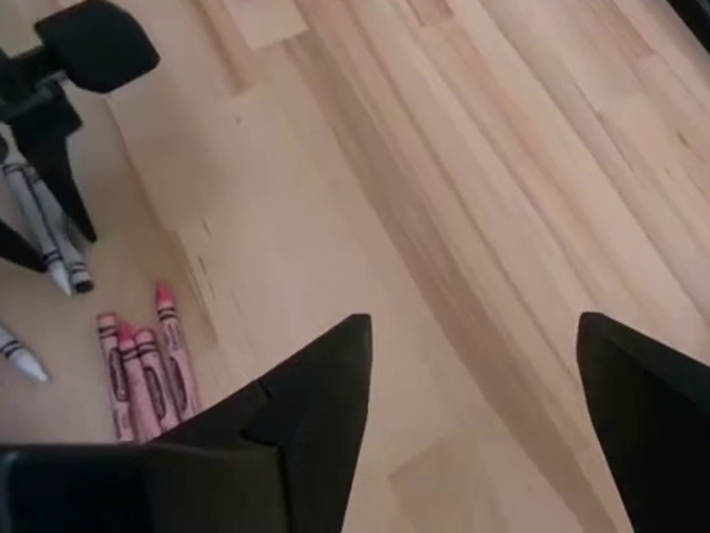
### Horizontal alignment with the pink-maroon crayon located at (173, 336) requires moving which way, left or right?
left

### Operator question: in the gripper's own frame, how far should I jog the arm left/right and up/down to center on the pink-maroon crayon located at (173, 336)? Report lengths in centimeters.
14.8 cm to the left, then 9.2 cm down

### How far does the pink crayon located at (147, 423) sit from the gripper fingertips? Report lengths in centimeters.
approx. 23.3 cm

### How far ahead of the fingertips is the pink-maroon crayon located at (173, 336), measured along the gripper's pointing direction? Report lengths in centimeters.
approx. 15.2 cm

